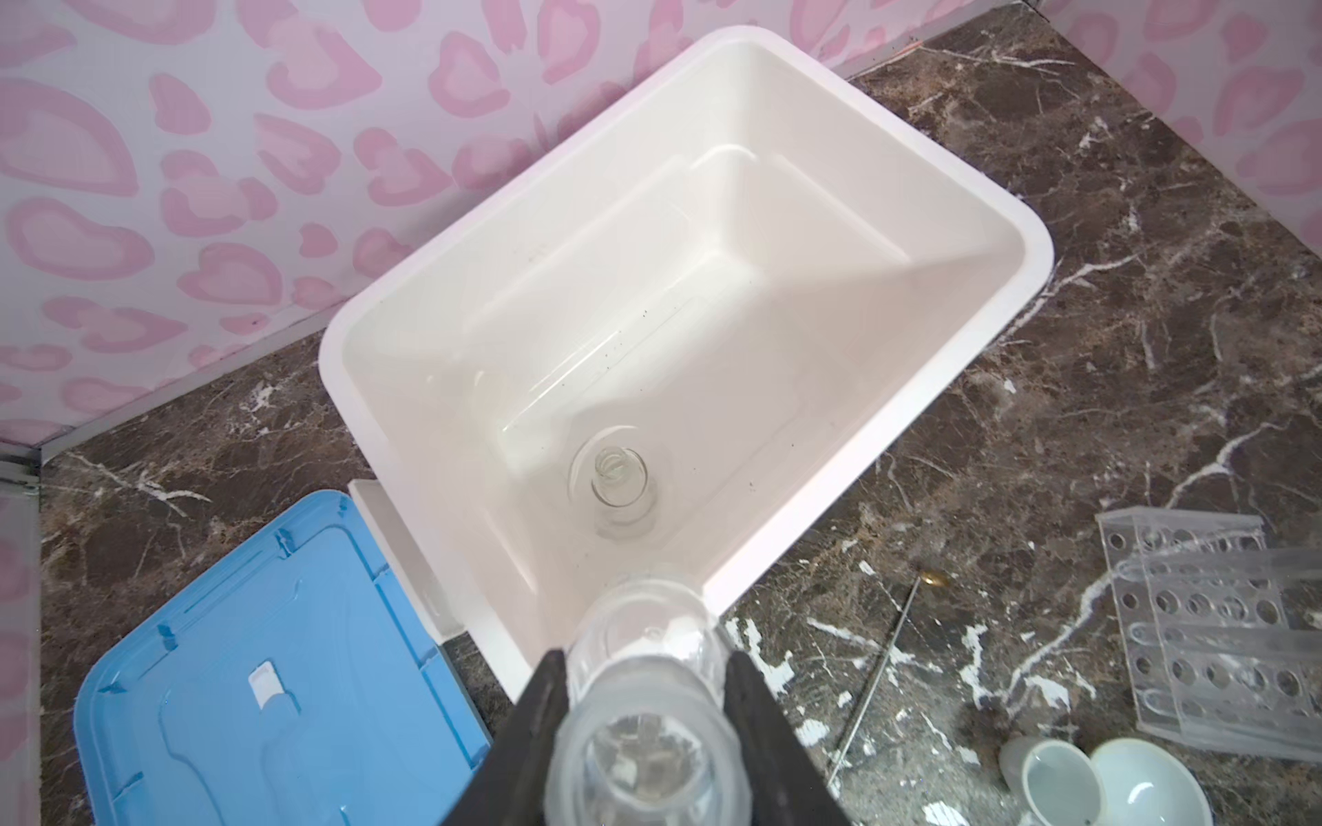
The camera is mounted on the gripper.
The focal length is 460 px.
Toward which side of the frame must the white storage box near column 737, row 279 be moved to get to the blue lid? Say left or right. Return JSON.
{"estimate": "left"}

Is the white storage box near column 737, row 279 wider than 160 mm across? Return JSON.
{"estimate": true}

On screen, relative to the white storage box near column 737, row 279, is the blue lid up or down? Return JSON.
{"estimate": "down"}

